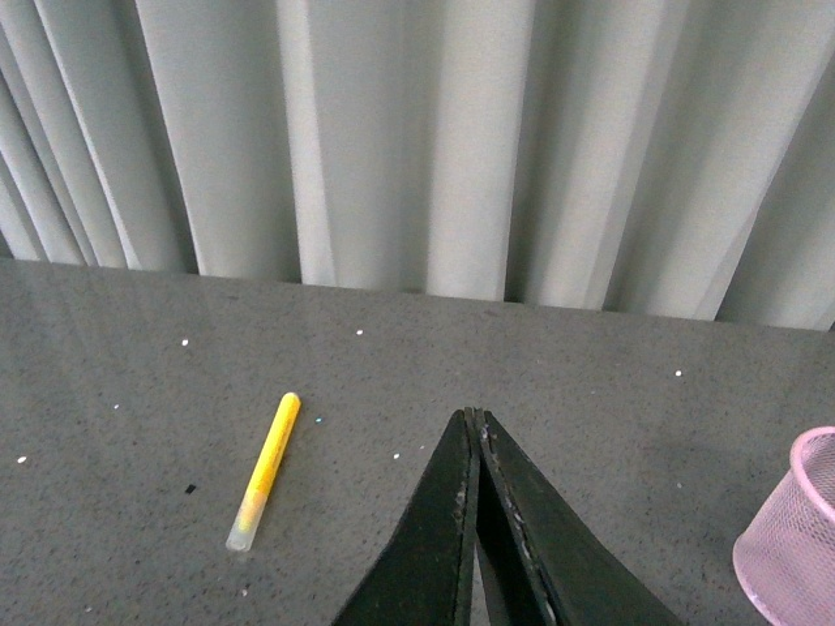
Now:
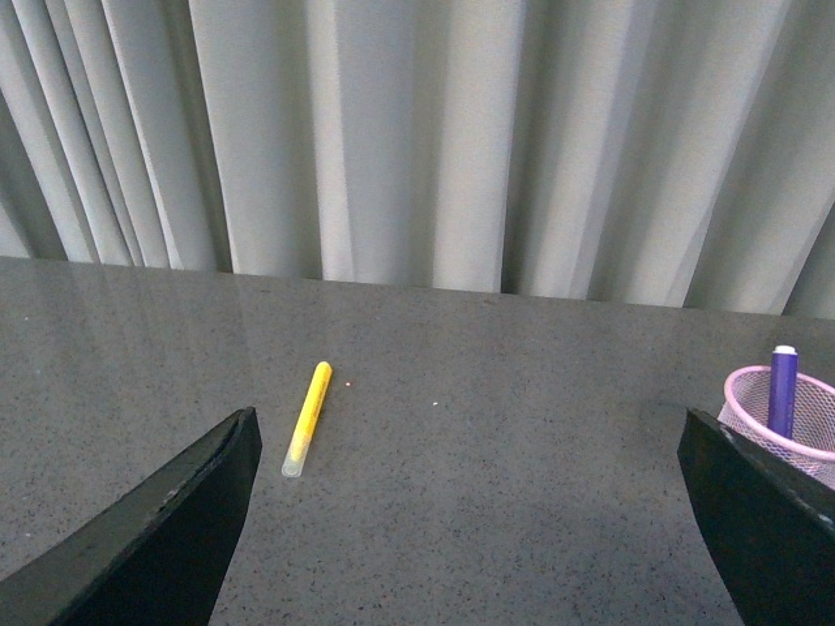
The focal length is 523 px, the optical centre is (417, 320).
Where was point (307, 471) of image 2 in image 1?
[259, 543]
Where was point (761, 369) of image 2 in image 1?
[833, 432]
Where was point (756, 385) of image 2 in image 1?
[826, 449]
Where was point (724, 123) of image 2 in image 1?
[780, 105]
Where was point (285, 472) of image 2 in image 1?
[230, 546]
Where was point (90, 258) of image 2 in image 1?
[36, 256]
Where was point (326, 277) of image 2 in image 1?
[304, 279]
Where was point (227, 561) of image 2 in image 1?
on the gripper
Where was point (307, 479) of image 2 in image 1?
[258, 554]
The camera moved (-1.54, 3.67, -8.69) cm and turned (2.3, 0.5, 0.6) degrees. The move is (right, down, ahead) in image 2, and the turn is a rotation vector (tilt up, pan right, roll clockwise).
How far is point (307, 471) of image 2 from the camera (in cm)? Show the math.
In image 1: (259, 543)
Lens distortion: small
Corrected for the turn = (259, 543) rotated by (-2.3, -0.5, -0.6) degrees = (254, 571)
Shift in y = 571 − 471 = 100 px
Pixels from centre = 571 − 320 = 251 px
Depth = (focal length × move down − pixels from centre × move ahead) / shift = (523 × 3.67 − 251 × (-8.69)) / 100 = (1919.41 − (-2181.19)) / 100 = 4100.6 / 100 = 41.0 cm
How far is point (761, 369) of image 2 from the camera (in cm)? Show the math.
In image 1: (833, 432)
Lens distortion: small
Corrected for the turn = (833, 432) rotated by (-2.3, -0.5, -0.6) degrees = (831, 449)
Shift in y = 449 − 369 = 80 px
Pixels from centre = 449 − 320 = 129 px
Depth = (focal length × move down − pixels from centre × move ahead) / shift = (523 × 3.67 − 129 × (-8.69)) / 80 = (1919.41 − (-1121.01)) / 80 = 3040.42 / 80 = 38.0 cm
